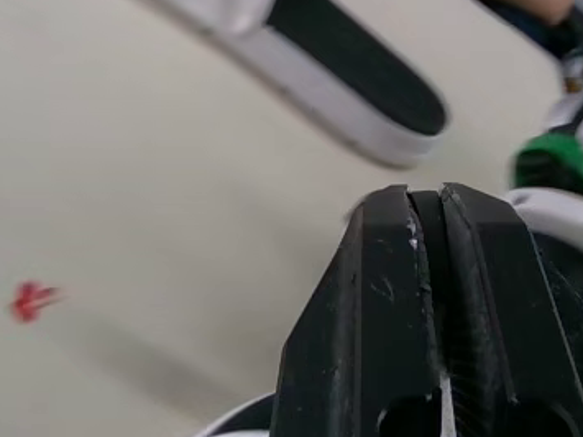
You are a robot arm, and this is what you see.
* **farther object (the point at (501, 344) | the point at (137, 7)):** The point at (137, 7)
* **more remote of the point at (463, 268) and the point at (393, 140):** The point at (393, 140)
* **camera depth of the point at (542, 347):** 6.2 cm
* **the point at (383, 234) depth from viewpoint:** 7.7 cm
* **measured depth of the point at (569, 304):** 6.9 cm
* **distance from the point at (137, 7) to the point at (463, 268):** 28.7 cm
* **distance from the point at (383, 234) to the point at (542, 347):** 2.3 cm
